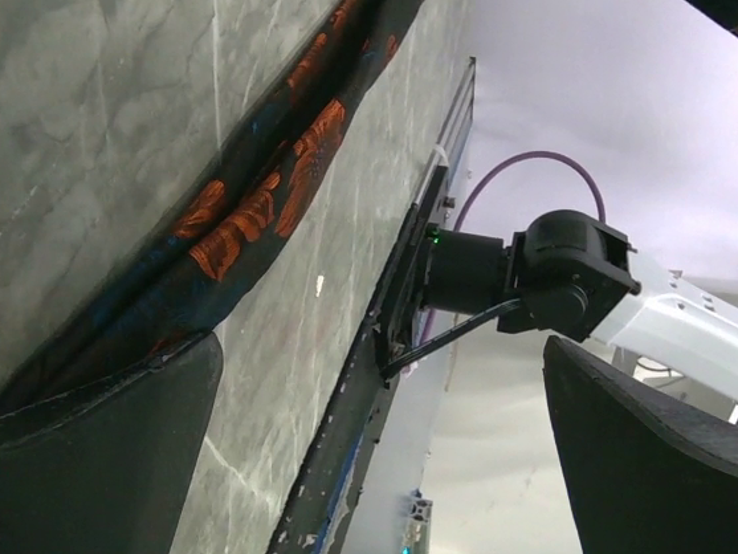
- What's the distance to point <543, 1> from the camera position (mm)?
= 558
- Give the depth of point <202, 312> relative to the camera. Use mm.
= 140
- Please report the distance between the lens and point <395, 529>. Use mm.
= 639
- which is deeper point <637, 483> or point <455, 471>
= point <455, 471>
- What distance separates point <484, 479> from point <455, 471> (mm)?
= 88
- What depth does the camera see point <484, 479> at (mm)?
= 1665
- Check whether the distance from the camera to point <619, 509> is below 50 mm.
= nope
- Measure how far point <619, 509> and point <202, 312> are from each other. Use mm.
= 100
